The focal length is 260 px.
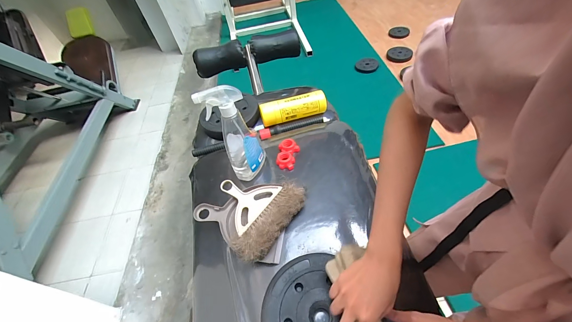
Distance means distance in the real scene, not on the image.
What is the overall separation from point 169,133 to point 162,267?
92.9 cm

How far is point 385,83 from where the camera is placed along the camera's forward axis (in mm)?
1932

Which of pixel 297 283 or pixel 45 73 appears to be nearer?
pixel 297 283

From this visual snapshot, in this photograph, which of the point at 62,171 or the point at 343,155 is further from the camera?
the point at 62,171

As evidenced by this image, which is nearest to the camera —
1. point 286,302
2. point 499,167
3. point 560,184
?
point 560,184

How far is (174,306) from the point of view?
1047 millimetres

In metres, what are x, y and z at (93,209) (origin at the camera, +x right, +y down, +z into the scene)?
(-1.278, 0.322, 1.734)

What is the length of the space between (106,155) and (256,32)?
68.86 inches

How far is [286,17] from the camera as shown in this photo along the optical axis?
2570 millimetres

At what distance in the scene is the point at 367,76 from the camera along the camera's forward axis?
6.130ft

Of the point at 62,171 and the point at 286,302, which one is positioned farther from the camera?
the point at 62,171

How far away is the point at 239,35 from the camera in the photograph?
257.1cm

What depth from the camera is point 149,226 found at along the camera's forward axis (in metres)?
1.264

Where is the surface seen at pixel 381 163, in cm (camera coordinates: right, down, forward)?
(13.8, 0.4, 37.9)

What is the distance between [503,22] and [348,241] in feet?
1.320

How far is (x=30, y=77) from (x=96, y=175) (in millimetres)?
732

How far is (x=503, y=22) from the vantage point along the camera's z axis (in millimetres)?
194

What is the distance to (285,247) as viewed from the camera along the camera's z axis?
50.7cm

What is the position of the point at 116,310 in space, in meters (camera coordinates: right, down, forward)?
(-0.655, 0.580, 1.010)

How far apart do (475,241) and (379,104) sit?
1.686 meters

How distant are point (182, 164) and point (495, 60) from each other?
157.2 cm

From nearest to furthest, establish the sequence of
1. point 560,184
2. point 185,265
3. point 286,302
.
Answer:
1. point 560,184
2. point 286,302
3. point 185,265

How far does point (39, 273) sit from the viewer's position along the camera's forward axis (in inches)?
62.22
